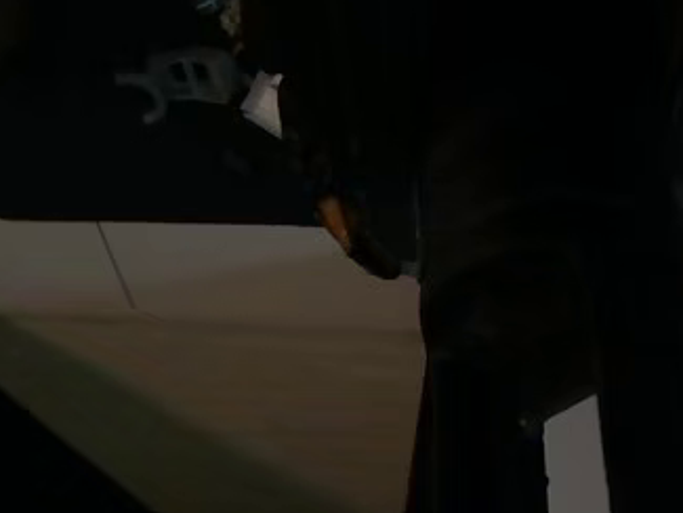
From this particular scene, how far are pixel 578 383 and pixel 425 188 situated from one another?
20 mm

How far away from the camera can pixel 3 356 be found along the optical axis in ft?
2.772

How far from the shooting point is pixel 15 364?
0.849 m

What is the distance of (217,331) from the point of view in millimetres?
752

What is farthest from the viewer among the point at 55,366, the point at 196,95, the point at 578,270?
the point at 55,366

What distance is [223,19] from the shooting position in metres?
0.550

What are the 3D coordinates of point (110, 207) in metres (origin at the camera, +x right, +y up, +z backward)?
(-0.178, 0.036, -0.684)

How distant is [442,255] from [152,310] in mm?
714

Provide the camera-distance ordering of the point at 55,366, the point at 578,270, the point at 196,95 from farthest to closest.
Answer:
1. the point at 55,366
2. the point at 196,95
3. the point at 578,270

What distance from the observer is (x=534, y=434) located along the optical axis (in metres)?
0.062

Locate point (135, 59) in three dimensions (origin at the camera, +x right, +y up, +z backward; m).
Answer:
(-0.134, 0.128, -0.589)

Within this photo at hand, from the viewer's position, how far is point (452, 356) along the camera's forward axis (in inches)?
2.51

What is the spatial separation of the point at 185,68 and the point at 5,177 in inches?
7.89

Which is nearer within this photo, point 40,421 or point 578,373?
point 578,373

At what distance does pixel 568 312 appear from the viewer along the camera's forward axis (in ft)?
0.193

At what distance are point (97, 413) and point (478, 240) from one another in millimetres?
857

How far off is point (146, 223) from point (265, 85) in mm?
191

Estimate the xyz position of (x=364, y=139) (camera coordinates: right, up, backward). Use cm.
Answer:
(0.2, 1.0, -7.4)

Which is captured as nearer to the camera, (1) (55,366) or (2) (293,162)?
(2) (293,162)

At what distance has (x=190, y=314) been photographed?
748mm

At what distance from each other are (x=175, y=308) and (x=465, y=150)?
701 millimetres

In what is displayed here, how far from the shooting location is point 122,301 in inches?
29.88

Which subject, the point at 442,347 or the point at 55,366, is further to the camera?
the point at 55,366
